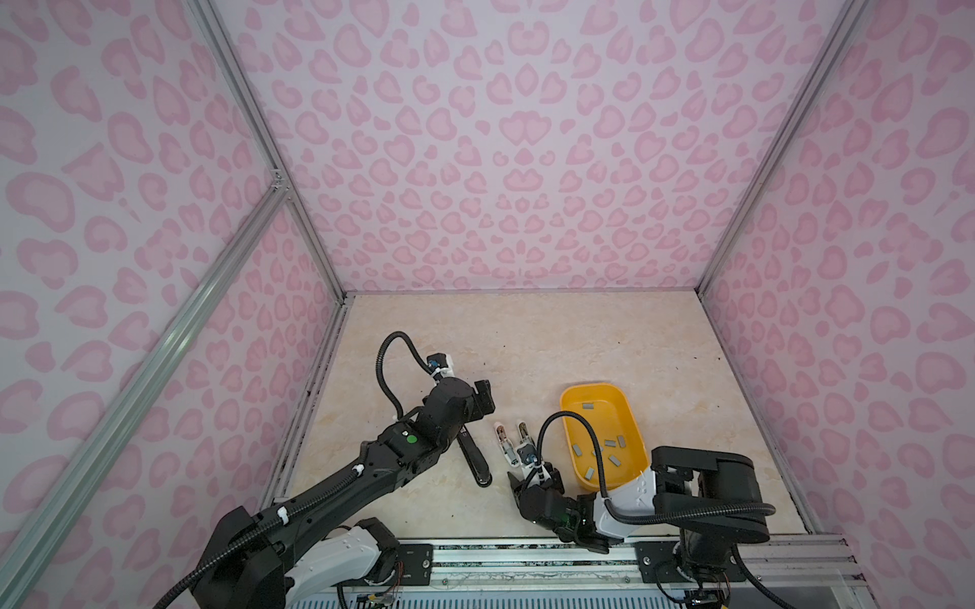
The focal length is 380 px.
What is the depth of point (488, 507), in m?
0.824
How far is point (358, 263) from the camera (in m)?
1.184
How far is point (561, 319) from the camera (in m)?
1.167
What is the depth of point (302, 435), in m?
0.951
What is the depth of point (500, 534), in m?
0.788
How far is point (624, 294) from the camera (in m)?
1.240
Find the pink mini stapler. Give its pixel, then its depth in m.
(498, 427), 0.869 m
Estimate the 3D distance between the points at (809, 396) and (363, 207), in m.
1.192
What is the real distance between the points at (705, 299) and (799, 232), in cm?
41.3
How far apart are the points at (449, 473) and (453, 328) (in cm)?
42.7
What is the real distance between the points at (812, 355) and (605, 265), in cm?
56.8
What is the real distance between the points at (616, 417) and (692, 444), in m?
0.183
